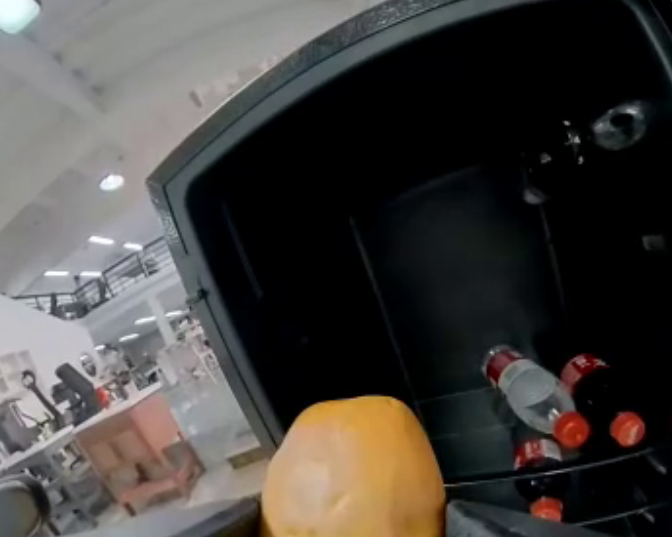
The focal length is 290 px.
What depth does the camera see the point at 141,137 at in centimeters?
=> About 592.4 centimetres from the camera.
Point to an orange fruit.
=> 352,510
I'd like to know the distance between the point at 477,416 and the open black fridge located at 499,243. Measure in centimeters.
=> Looks like 28.4 centimetres.
is the point at 489,409 more distant from the lens than the point at 211,120
=> Yes.
